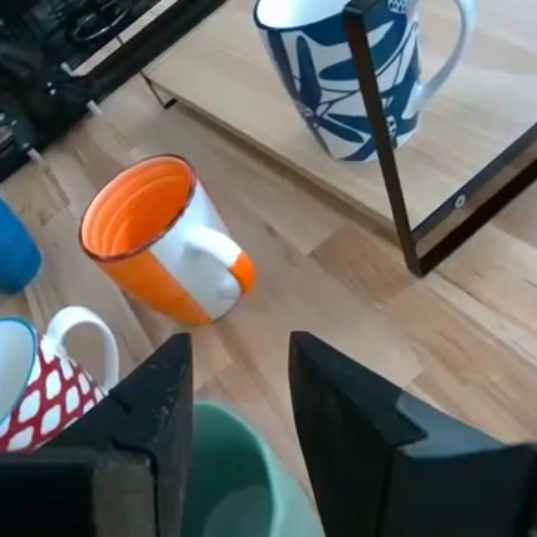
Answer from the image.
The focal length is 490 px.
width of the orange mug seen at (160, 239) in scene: 7.6 cm.
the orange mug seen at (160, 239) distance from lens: 27.5 cm.
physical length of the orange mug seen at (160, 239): 12.2 cm.
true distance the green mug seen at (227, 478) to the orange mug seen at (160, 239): 13.4 cm.
